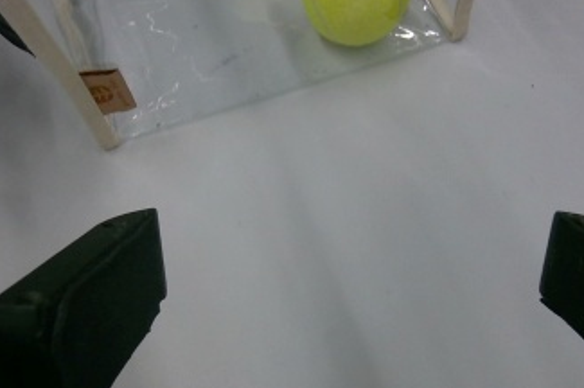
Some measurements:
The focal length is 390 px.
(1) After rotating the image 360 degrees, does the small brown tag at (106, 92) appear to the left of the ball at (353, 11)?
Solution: Yes
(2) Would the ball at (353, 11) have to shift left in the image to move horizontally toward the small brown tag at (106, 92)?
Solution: Yes
